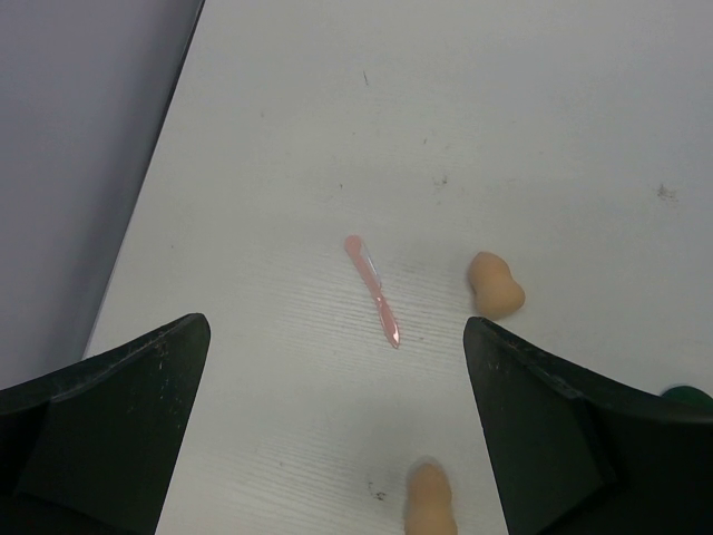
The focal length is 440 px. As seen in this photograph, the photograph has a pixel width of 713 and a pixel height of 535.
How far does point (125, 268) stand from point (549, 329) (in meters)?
0.384

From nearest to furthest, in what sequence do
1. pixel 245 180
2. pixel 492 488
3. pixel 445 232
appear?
pixel 492 488 → pixel 445 232 → pixel 245 180

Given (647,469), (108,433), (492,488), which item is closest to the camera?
(647,469)

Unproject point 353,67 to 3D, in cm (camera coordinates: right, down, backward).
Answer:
(0.2, -20.6, -43.1)

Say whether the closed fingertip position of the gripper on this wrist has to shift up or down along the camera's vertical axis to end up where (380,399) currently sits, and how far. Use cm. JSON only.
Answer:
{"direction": "down", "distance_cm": 8.6}

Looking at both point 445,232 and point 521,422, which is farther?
point 445,232

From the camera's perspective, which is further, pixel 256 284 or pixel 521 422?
pixel 256 284

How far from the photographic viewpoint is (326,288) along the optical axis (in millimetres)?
384

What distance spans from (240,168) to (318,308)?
0.515 ft

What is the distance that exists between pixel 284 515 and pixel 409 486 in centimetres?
10.4

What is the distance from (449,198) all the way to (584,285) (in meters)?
0.136

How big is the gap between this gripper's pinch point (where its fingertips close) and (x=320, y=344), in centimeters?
23.0

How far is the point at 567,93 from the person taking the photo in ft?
1.327

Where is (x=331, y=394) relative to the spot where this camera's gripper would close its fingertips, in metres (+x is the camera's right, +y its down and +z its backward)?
(-0.012, 0.083, -0.215)

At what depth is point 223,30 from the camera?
0.457m

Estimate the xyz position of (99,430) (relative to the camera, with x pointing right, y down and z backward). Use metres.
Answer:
(-0.051, 0.031, -0.086)

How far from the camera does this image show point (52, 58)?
0.358 metres

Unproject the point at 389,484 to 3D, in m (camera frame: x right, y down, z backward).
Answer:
(0.030, 0.167, -0.345)

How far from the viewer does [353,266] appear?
386 millimetres

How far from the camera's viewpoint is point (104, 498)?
0.289 feet

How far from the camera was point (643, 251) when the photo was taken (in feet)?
1.203

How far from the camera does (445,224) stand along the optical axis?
38.7 centimetres

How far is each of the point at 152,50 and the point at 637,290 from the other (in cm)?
52.7

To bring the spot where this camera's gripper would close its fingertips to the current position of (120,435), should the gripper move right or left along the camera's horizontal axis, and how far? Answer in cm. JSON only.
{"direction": "left", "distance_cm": 4.5}

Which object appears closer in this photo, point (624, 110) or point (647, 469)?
point (647, 469)

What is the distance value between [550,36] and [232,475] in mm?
498

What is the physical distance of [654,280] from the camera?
1.183 ft
